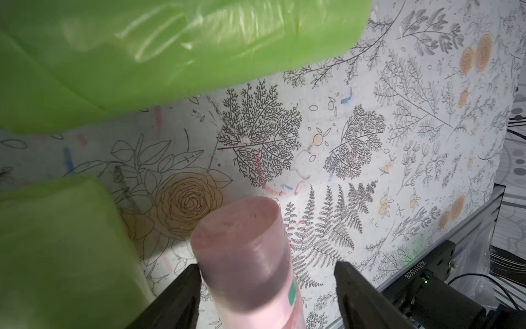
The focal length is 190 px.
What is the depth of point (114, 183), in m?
0.091
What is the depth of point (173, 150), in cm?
10.0
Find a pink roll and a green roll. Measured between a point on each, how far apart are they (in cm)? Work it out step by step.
Pink roll: pixel (240, 241), depth ≈ 8.2 cm
Green roll: pixel (96, 59), depth ≈ 4.6 cm
Difference across the image ≈ 6.4 cm
Depth difference = 8.2 - 4.6 = 3.6 cm
Distance = sqrt(difference across the image^2 + depth difference^2) = sqrt(6.4^2 + 3.6^2) = 7.3 cm
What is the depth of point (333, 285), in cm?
8.2
